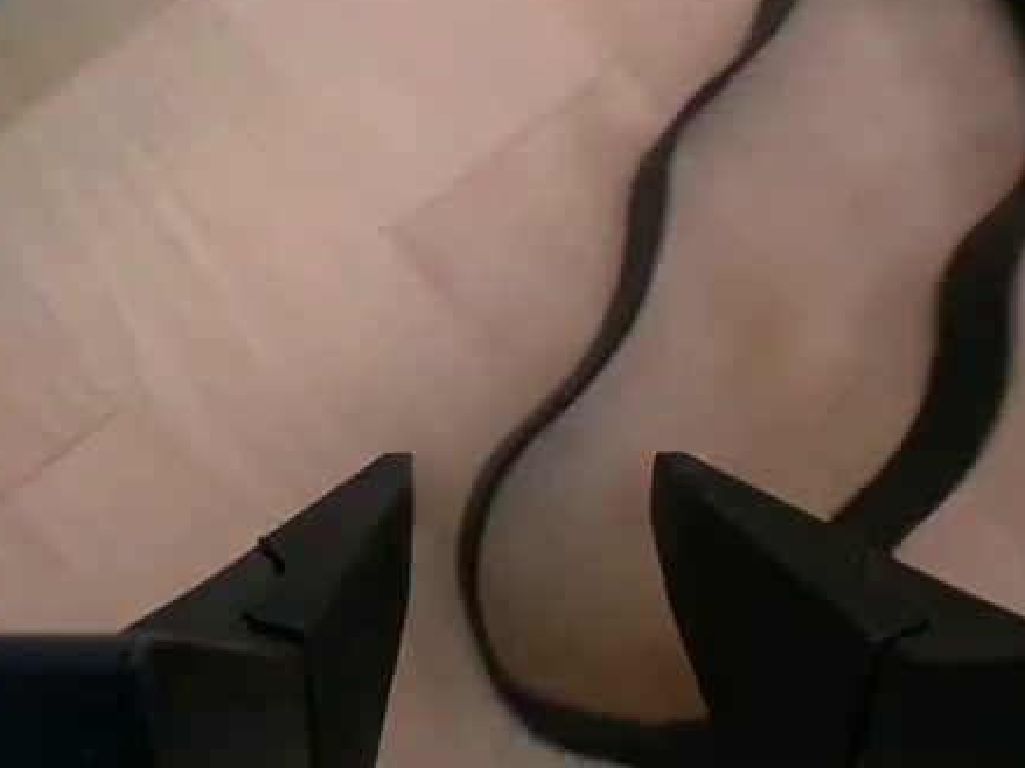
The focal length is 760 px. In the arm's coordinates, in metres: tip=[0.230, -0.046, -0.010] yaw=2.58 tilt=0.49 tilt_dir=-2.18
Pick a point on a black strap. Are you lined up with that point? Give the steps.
Black strap: pixel (953, 407)
Where the gripper would land: (526, 480)
Error right in the image ≈ 0.068 m
Error up in the image ≈ 0.012 m
Image right, in the arm's axes = (cos(yaw), sin(yaw)) = (cos(2.58), sin(2.58)) = (-0.846, 0.533)
Image up, in the arm's axes = (-sin(yaw), cos(yaw)) = (-0.533, -0.846)
Move = error right × image right + error up × image up = 0.068 × (-0.846, 0.533) + 0.012 × (-0.533, -0.846) = (-0.064, 0.026) m
Target = tip + move = (0.230, -0.046) + (-0.064, 0.026) = (0.166, -0.020) m
Distance to move = √((-0.064)² + 0.026²) = 0.069 m
Lined up (within 0.02 m)? 0.069 ≥ 0.02, so no
